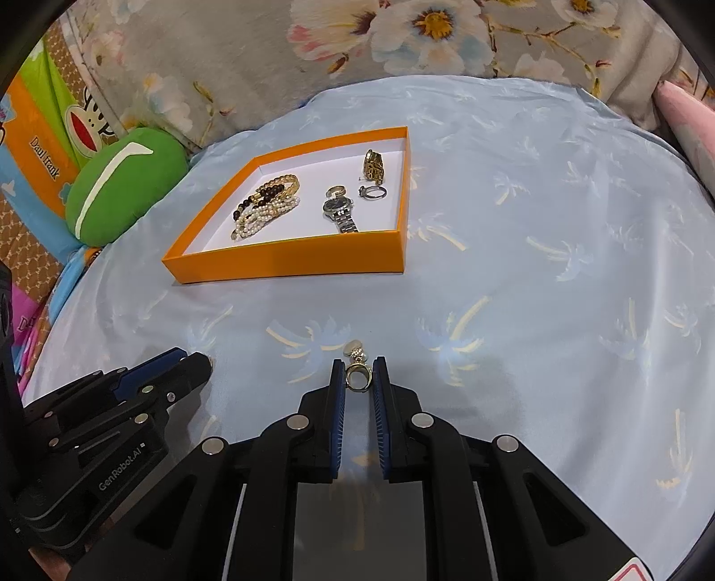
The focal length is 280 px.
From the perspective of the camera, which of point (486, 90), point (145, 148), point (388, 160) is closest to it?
point (388, 160)

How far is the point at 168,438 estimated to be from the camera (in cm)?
12.6

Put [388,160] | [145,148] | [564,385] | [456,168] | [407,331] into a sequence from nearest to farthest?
[564,385]
[407,331]
[456,168]
[388,160]
[145,148]

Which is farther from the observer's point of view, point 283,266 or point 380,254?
point 283,266

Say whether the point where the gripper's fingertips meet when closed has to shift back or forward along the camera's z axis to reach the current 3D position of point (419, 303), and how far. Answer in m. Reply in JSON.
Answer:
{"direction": "forward", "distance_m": 0.022}

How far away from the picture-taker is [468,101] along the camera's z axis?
31.7 cm

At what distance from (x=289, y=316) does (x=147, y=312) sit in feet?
0.562

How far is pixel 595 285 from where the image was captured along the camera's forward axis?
0.125m

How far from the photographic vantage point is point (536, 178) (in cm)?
20.5

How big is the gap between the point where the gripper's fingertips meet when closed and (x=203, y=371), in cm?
9.5

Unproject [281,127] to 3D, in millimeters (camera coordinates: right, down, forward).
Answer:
(-145, -324, 429)

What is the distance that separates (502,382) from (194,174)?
56.4 centimetres

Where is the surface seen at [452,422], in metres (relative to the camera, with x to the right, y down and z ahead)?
(0.040, 0.052, 0.107)

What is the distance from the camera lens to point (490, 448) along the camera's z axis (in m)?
0.064

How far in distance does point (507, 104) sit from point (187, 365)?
1.606 feet

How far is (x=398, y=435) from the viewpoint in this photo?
0.241 feet

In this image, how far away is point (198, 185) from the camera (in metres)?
0.406

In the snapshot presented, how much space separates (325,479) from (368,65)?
0.581m

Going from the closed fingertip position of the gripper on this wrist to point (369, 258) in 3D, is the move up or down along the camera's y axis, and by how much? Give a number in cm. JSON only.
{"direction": "up", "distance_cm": 6.2}

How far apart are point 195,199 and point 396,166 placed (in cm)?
33.1

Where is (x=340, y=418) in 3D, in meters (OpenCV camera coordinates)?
(-0.006, 0.039, 0.085)

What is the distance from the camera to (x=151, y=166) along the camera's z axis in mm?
440

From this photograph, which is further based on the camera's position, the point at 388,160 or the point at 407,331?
the point at 388,160

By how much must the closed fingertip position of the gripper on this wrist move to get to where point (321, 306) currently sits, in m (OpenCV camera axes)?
(-0.024, -0.033, 0.037)

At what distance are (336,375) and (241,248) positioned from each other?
0.381 feet

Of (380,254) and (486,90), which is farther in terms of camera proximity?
(486,90)

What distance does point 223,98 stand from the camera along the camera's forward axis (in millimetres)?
418
